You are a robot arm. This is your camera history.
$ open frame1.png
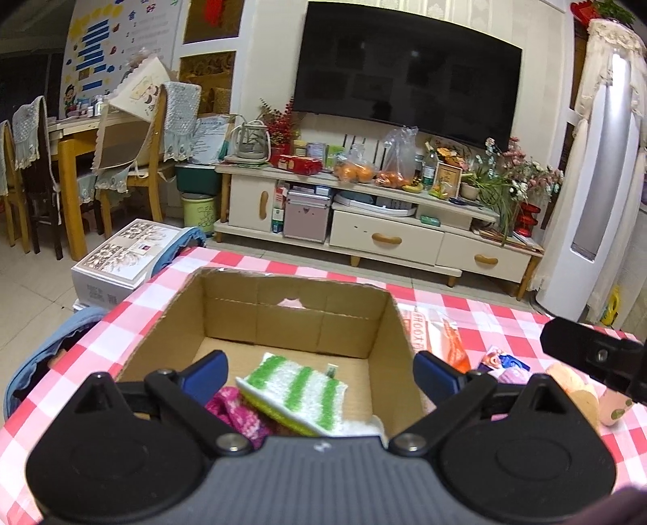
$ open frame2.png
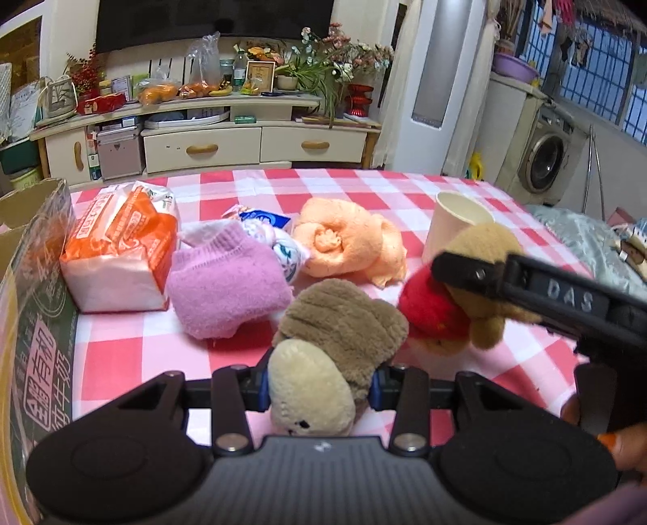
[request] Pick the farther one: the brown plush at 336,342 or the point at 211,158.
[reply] point at 211,158
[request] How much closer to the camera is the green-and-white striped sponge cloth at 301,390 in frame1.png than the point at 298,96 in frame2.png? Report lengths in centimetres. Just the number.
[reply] 92.0
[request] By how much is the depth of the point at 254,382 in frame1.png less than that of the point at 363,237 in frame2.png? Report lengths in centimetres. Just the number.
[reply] 3.6
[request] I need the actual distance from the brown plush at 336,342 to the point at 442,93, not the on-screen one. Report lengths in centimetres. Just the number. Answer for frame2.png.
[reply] 143.1
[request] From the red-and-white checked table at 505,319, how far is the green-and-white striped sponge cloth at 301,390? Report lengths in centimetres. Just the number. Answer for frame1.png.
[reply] 39.7
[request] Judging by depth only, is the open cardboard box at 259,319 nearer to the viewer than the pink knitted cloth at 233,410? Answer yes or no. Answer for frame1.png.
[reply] no
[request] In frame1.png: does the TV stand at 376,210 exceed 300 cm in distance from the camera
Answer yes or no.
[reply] no
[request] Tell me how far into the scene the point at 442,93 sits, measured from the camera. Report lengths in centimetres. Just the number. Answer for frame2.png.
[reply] 109.5
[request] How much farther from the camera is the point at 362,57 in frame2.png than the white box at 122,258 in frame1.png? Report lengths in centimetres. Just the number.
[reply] 67.9
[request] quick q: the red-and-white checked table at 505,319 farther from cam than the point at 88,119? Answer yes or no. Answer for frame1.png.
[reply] no
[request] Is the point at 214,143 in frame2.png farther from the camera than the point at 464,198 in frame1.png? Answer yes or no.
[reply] no
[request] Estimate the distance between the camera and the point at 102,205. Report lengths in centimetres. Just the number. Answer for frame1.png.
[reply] 124.2
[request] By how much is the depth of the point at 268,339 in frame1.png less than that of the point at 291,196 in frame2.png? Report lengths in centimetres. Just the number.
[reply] 5.3
